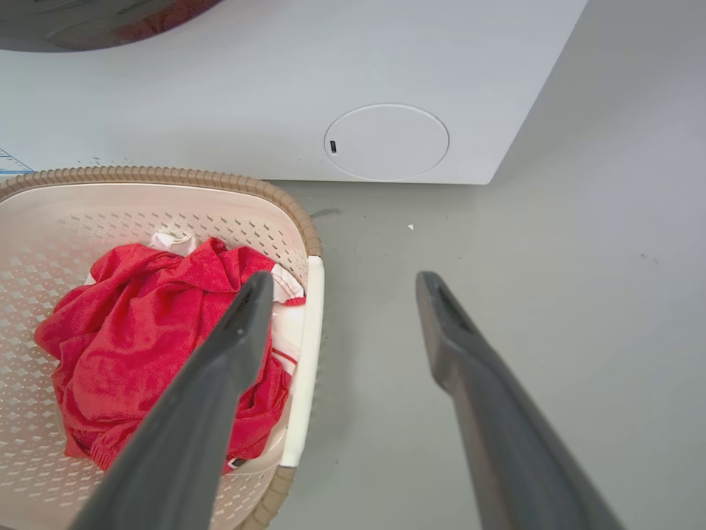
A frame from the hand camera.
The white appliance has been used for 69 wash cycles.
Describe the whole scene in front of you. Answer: A pale laundry basket with a tan rim holds a crumpled red garment with some white parts, and it sits on a grey floor. Behind it is the lower front of a white appliance with a round cover and part of a dark, rounded door. Two dark gripper fingers reach in from the bottom of the view.
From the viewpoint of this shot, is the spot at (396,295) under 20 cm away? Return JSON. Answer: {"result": false}
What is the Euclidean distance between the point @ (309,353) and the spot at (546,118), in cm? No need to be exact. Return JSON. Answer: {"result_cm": 43}
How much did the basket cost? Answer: I can't tell from the photo.
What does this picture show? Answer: It shows a gripper's view of a basket with red clothing in it, on a grey floor beside a white appliance that looks like a washing machine.
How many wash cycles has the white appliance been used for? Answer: 69 wash cycles
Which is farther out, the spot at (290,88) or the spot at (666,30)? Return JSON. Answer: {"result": "spot at (666,30)"}
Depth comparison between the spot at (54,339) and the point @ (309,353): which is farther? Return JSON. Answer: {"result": "spot at (54,339)"}
